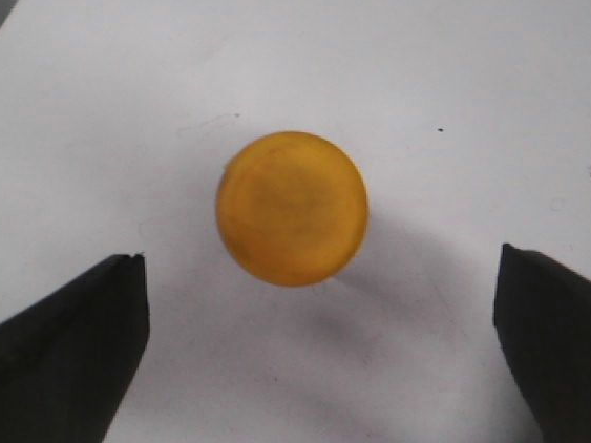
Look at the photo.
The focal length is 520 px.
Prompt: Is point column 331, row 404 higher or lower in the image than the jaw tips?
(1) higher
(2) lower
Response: (2)

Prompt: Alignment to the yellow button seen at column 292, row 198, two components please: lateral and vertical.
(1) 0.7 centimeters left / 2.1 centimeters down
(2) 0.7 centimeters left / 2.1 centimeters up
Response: (2)

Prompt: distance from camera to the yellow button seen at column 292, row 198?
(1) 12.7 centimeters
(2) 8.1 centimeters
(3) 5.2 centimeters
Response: (1)

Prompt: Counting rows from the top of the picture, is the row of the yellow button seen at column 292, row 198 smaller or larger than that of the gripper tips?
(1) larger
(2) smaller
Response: (2)

